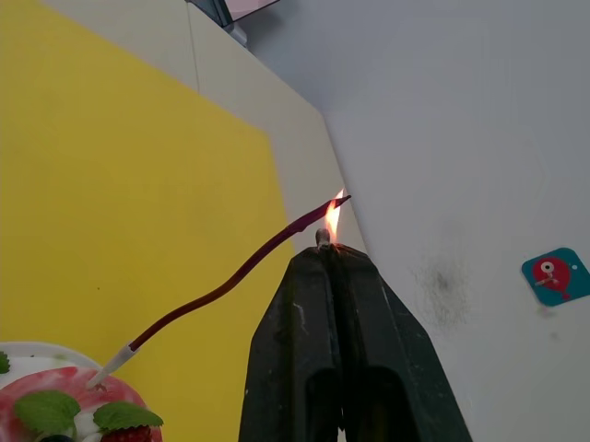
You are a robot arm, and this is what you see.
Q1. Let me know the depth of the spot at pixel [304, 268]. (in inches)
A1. 3 inches

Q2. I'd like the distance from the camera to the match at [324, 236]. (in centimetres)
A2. 10 centimetres

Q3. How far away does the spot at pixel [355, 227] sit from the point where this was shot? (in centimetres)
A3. 73 centimetres

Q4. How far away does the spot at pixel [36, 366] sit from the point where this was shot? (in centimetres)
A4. 17 centimetres

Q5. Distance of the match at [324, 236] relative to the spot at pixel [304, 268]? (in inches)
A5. 1 inch

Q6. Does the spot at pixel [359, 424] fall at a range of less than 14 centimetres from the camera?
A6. Yes

